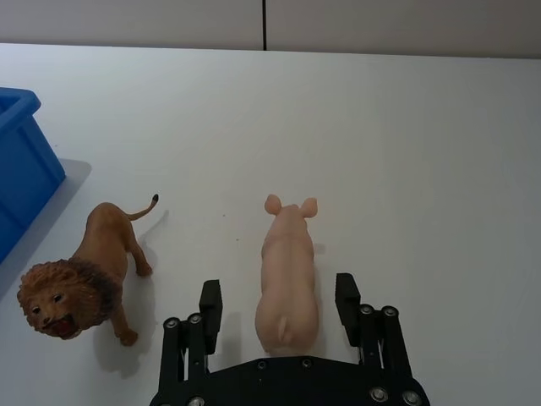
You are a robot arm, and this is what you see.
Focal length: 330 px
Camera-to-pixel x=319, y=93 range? 36.2 centimetres
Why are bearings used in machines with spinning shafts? Bearings support the shaft and reduce friction so that it can turn smoothly with less wear.
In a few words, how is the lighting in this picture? Dim and soft, with faint shadows
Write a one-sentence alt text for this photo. A black gripper reaches over a white table toward a pink toy pig, with a toy lion and part of a blue bin to the left.
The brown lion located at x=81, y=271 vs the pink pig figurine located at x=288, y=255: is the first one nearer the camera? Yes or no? yes
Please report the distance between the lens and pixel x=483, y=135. 30.5 centimetres
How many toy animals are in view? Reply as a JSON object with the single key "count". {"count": 2}
